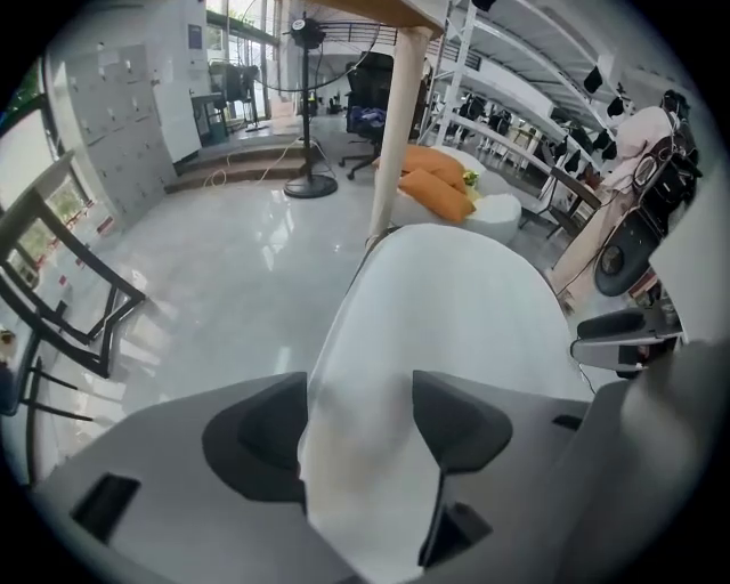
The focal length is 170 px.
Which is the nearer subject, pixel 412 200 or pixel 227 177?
pixel 412 200

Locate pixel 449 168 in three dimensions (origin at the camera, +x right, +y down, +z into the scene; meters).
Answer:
(0.505, -0.680, 0.819)

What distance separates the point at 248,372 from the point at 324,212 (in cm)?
95.4

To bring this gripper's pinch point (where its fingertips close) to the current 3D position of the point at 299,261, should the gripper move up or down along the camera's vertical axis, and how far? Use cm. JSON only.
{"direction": "up", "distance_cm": 16.9}

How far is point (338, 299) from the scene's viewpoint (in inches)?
27.05

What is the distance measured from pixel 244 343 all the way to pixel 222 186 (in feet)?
5.509

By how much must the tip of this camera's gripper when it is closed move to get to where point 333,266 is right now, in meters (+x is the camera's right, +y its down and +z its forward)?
(-0.140, -0.145, 0.677)

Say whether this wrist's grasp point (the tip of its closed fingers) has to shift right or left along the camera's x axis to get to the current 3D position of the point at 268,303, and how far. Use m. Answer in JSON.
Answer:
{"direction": "left", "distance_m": 0.386}

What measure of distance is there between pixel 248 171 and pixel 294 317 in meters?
1.561

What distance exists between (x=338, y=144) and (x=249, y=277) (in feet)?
5.794

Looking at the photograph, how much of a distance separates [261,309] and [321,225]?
58.2 cm

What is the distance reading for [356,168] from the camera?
1.369 m

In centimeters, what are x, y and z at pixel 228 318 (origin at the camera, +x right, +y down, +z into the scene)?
(-53.9, 13.2, 59.1)

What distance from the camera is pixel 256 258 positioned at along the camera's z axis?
780 millimetres

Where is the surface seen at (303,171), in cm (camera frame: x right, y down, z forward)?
(-52.6, -103.6, 135.2)

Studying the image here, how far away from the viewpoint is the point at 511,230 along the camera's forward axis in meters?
0.765

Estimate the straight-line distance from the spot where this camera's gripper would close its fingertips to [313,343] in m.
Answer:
0.520

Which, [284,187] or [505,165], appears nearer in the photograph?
[284,187]

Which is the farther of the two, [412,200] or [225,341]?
[412,200]

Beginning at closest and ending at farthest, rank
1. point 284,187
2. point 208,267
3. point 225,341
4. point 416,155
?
point 225,341 < point 208,267 < point 416,155 < point 284,187

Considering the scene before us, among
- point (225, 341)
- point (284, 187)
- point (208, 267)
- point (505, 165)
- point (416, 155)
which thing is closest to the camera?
point (225, 341)

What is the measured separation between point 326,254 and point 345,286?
0.690 ft

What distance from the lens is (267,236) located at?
880 mm

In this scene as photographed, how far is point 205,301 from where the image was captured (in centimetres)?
61.9

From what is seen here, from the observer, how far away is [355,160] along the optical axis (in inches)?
61.94

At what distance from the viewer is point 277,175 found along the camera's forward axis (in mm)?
1305

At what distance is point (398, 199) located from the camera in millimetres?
846
